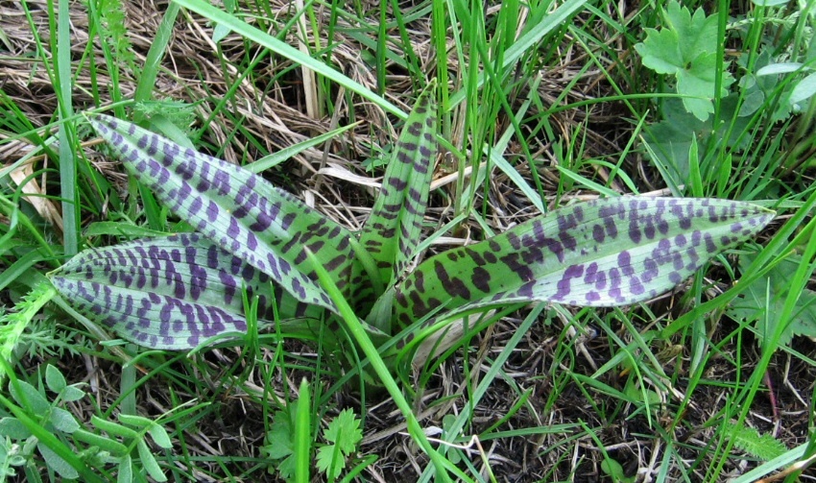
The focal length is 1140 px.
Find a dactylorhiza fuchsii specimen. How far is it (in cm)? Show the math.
Position in the image: (368, 257)
Edge pixels: (51, 275), (771, 217)
Size in the image = sqrt((771 - 51)^2 + (275 - 217)^2) = 722 px
Physical size ≈ 22.0 cm
Depth = focal length * physical size / size in the image = 1140 * 22.0 / 722 = 34.7 cm
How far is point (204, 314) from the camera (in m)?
0.352
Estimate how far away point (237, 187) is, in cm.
35.0
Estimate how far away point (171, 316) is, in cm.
34.8
